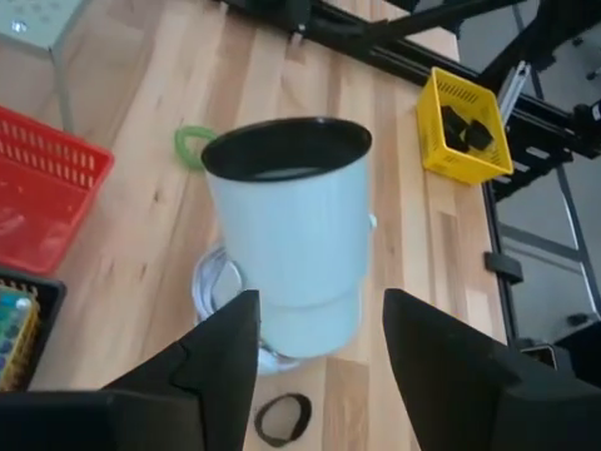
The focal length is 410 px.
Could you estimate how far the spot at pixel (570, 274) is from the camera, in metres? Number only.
1.945
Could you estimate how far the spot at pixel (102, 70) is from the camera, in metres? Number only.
0.431
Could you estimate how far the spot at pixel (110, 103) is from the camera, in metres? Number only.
0.418
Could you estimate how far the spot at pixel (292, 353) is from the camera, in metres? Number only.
0.299
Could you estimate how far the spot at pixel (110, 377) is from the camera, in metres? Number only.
0.308
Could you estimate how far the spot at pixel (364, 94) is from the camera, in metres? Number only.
0.589
